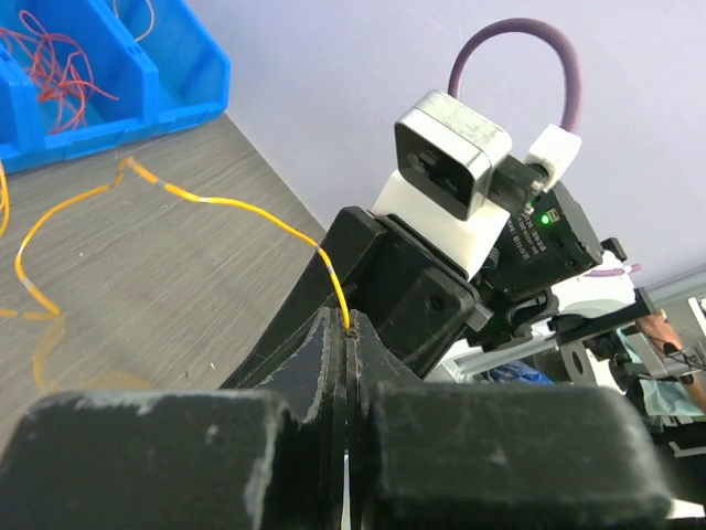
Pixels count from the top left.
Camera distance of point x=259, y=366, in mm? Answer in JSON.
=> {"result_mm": 182}
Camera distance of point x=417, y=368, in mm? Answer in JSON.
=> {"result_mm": 185}
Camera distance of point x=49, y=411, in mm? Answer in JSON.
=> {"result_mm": 34}
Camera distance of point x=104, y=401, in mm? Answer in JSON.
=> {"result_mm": 34}
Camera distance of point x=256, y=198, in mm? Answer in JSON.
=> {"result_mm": 709}
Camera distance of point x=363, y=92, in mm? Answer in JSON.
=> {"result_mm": 688}
